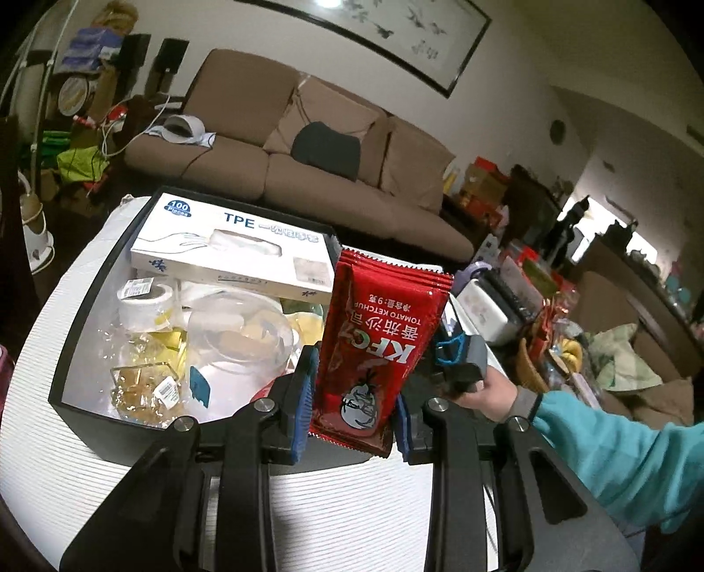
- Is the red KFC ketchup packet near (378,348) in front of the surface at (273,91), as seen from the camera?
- Yes
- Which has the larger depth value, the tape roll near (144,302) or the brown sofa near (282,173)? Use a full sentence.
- From the camera's viewpoint, the farther of the tape roll near (144,302) and the brown sofa near (282,173) is the brown sofa.
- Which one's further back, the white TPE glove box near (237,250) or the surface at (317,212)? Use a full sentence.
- Comparing how far the white TPE glove box near (237,250) and the surface at (317,212) are from the camera, the farther is the surface at (317,212).
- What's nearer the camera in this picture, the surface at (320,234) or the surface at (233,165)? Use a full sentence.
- Comparing the surface at (320,234) with the surface at (233,165), the nearer to the camera is the surface at (320,234).
